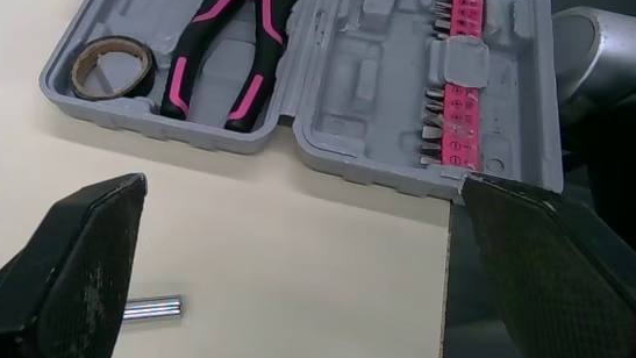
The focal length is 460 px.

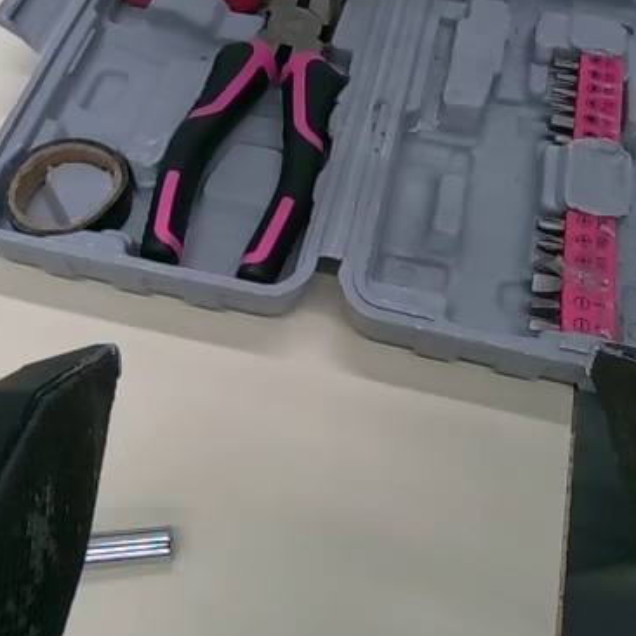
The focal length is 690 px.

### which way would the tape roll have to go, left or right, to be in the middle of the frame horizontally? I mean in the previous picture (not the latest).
Right.

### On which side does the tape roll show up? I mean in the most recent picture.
Left.

